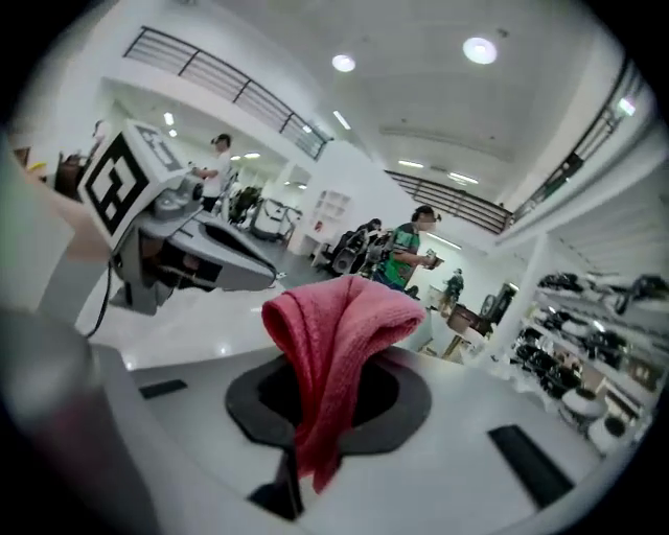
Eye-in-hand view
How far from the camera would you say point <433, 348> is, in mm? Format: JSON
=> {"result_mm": 1589}
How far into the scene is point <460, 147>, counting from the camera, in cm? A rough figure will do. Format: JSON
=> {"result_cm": 349}
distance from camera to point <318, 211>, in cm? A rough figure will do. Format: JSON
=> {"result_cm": 414}
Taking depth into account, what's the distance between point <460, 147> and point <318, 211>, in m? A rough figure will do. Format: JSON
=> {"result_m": 4.90}
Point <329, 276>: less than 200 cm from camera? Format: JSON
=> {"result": false}
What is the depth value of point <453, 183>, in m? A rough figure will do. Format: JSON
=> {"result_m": 4.05}
